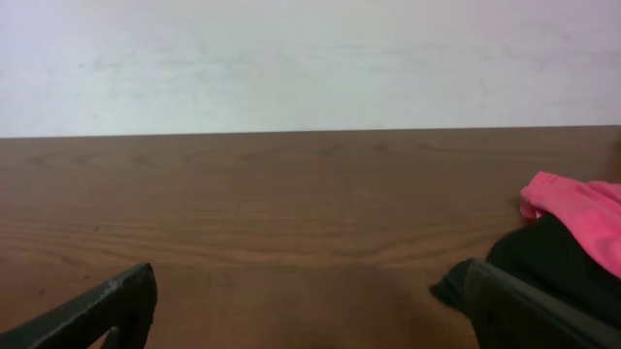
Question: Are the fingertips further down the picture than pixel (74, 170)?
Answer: Yes.

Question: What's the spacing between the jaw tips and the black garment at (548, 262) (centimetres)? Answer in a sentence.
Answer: The distance from the fingertips to the black garment at (548, 262) is 28.8 centimetres.

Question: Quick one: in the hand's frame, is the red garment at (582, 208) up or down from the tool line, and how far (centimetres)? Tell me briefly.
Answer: The gripper should go 8.9 centimetres down.

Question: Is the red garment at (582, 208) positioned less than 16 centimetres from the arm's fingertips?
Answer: no

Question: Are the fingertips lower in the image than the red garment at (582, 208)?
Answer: Yes.

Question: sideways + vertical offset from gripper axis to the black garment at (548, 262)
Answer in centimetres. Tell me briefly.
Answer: Move the gripper 21.5 centimetres right and 11.8 centimetres down.

